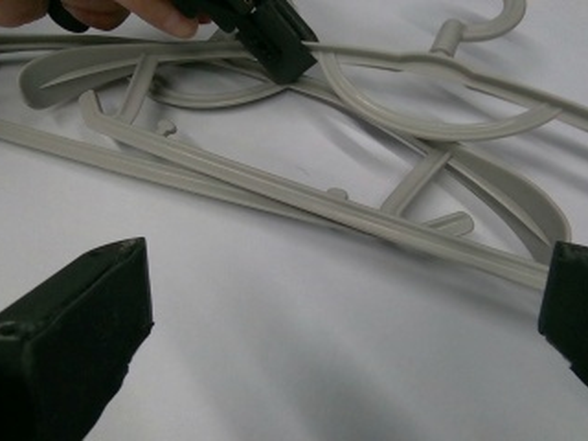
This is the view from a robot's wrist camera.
(1) What's the additional depth of the spot at pixel (x=583, y=85) compared with the spot at pixel (x=451, y=307)? Reply in plain English.
Solution: That's about 0.068 m.
(2) What's the additional depth of the spot at pixel (x=46, y=113) compared with the spot at pixel (x=226, y=228)? Reply in plain English.
Solution: That's about 0.054 m.
(3) What's the additional depth of the spot at pixel (x=171, y=21) compared with the spot at pixel (x=447, y=294)? Reply in plain English.
Solution: That's about 0.027 m.
(4) The spot at pixel (x=241, y=366): more than 0.2 m from the lens or not? Write 1 for yes and 0 for no.
Solution: 0
